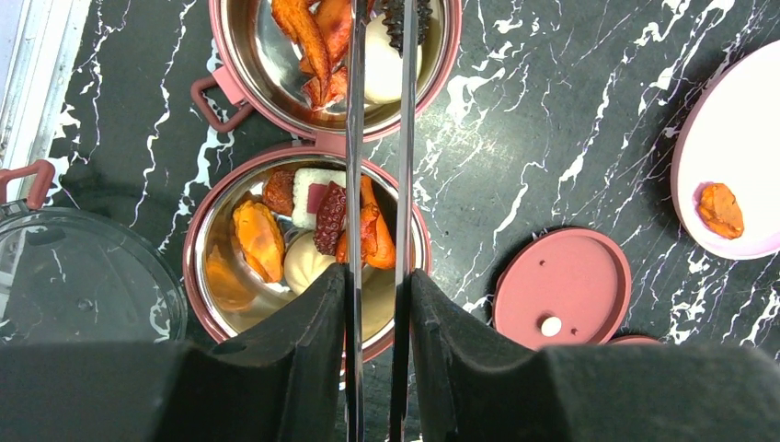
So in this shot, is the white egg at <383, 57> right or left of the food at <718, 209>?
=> left
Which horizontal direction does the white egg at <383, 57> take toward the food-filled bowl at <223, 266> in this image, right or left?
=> left
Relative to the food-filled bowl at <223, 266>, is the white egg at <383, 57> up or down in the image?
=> up
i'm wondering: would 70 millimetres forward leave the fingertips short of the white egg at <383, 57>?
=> yes
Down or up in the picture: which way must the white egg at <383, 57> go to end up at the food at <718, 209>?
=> down
